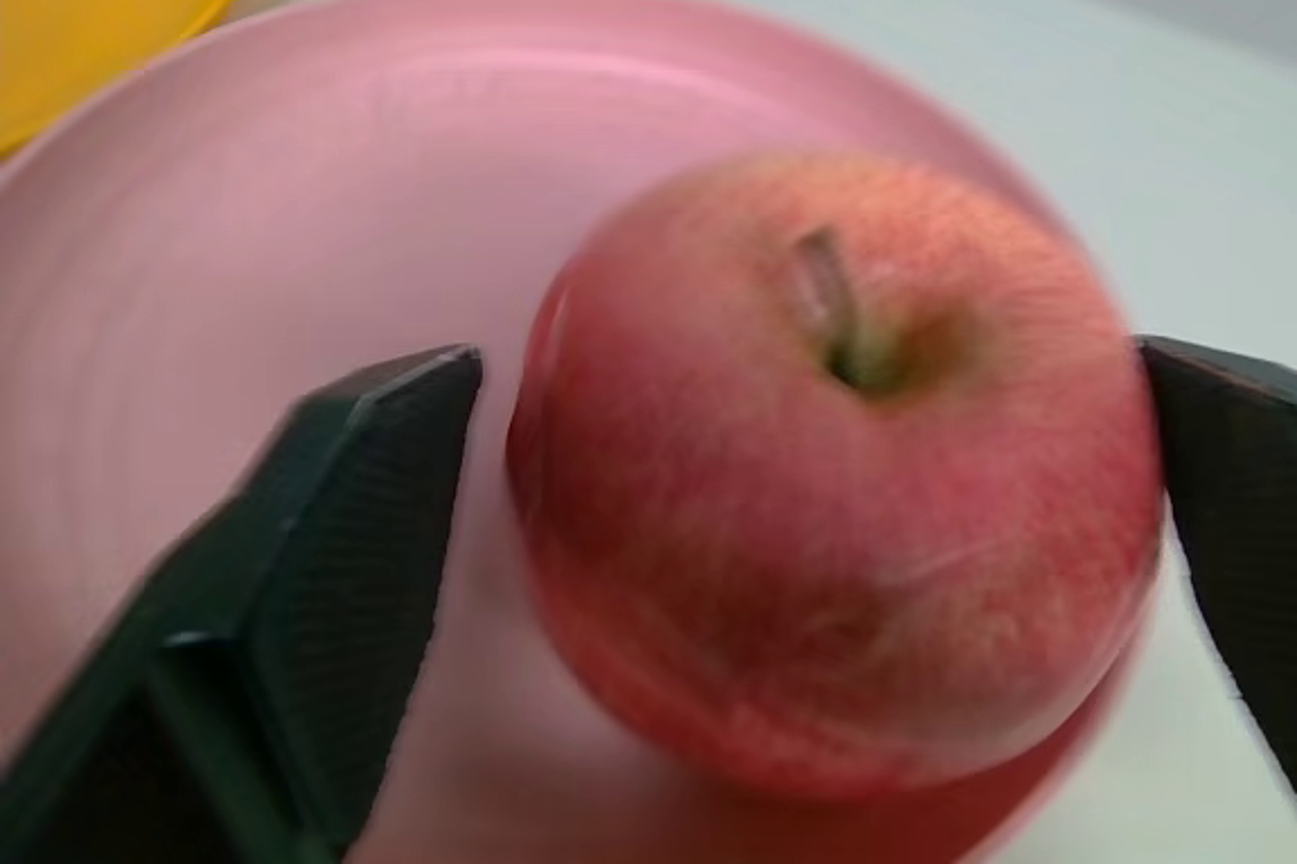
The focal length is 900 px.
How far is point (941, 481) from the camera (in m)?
0.08
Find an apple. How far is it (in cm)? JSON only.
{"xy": [835, 479], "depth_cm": 7.5}
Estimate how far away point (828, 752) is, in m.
0.07
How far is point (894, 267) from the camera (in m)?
0.09
